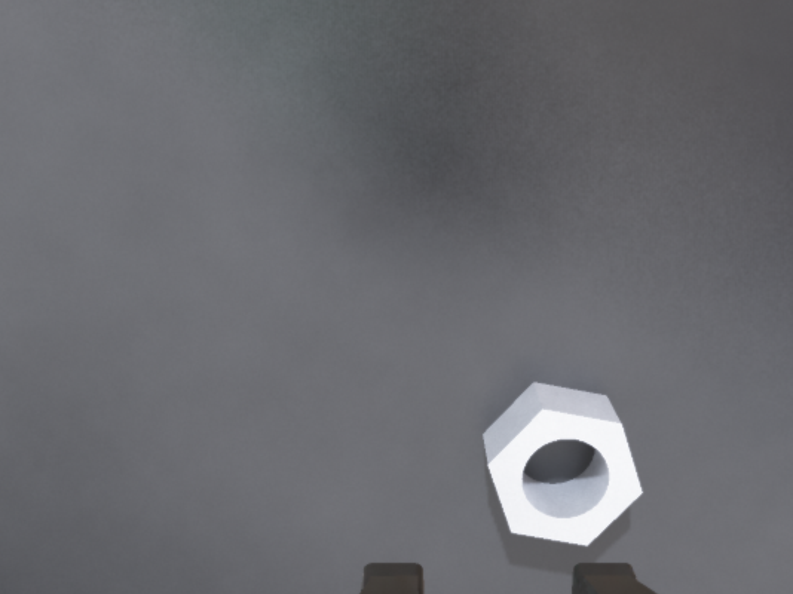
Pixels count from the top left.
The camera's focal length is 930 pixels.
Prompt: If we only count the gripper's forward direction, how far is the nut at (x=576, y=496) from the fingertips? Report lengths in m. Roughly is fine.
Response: 0.11 metres

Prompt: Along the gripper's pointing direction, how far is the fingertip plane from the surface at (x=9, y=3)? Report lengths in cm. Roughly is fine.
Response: 12 centimetres

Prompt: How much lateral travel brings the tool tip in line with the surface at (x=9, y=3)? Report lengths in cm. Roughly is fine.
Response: 10 centimetres to the left

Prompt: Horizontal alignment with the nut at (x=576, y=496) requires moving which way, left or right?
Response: Right

